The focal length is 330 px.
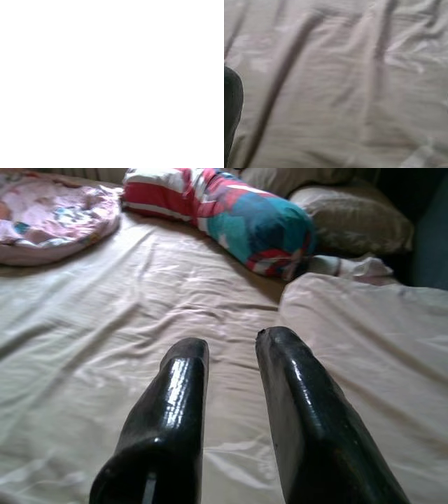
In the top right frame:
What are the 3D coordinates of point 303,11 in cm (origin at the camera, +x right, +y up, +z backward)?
(-6.0, 13.2, -59.0)

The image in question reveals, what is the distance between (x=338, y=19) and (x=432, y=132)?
0.864 feet

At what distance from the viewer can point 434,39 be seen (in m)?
0.550

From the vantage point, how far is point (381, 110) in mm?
448

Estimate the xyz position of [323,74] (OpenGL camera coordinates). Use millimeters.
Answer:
(-20, 15, -493)

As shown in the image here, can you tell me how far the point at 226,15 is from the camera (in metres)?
0.589

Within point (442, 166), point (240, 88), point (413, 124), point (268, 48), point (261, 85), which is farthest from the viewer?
point (268, 48)

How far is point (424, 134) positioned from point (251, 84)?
24.9 centimetres

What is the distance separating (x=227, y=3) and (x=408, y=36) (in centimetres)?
34.3

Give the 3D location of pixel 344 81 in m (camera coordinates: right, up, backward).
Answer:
(0.012, 0.004, -0.484)

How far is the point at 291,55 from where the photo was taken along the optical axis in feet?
1.692

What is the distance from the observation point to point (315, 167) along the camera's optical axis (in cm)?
39.6

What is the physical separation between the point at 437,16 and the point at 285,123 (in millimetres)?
343

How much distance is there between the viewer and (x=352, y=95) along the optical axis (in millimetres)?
467

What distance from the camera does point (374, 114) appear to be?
44.3 cm

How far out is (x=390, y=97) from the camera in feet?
1.517

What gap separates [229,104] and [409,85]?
41.3 centimetres

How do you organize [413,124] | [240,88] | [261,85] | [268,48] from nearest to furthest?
[240,88] < [413,124] < [261,85] < [268,48]

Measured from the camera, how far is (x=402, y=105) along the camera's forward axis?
455 mm

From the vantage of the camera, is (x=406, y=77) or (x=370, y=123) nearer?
(x=370, y=123)

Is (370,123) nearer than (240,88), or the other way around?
(240,88)

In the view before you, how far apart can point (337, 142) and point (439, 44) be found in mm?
254

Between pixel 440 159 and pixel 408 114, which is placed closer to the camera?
pixel 440 159
